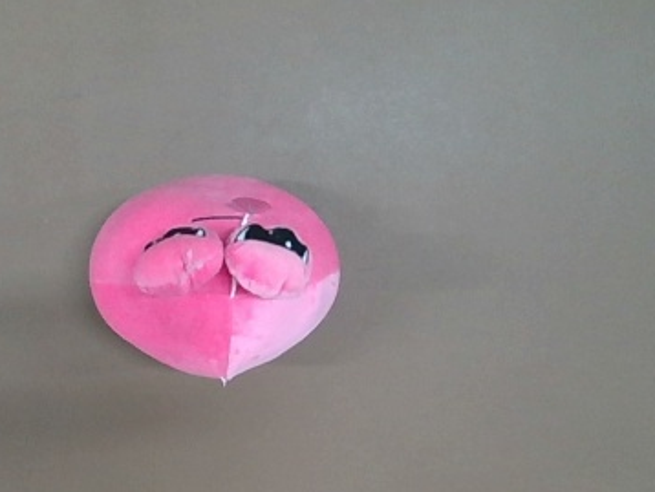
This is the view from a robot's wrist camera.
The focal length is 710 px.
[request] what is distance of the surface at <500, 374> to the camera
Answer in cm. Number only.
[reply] 64.7
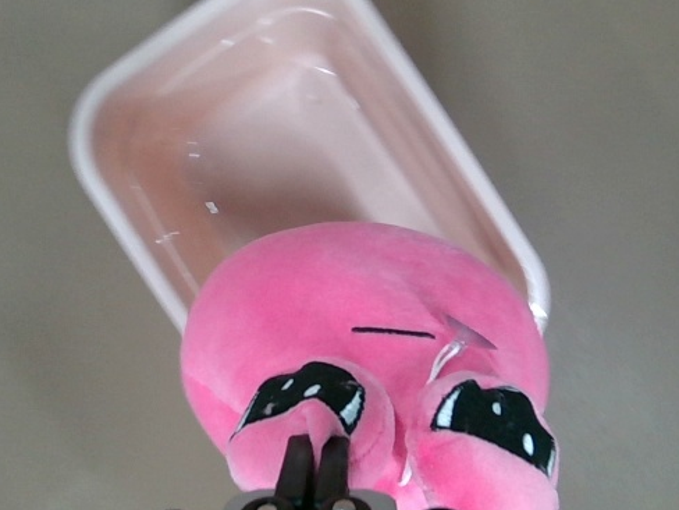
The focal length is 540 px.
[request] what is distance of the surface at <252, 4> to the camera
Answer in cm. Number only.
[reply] 40.1
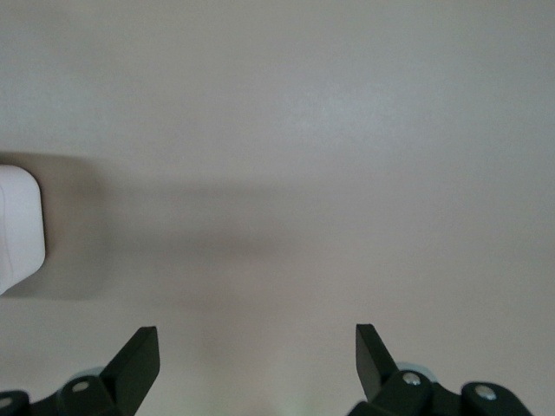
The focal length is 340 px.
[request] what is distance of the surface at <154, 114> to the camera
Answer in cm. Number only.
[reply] 54.9
